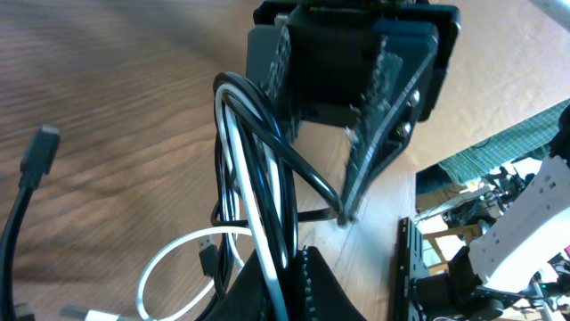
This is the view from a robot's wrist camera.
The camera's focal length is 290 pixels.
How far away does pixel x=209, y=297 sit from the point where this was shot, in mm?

265 mm.

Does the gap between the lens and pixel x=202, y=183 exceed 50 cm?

No.

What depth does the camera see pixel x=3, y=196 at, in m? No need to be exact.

0.19 m.

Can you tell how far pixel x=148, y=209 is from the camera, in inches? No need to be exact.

10 in.

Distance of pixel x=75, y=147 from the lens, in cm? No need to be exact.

24 cm.

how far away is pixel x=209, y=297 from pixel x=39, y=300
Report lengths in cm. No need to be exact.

12 cm.

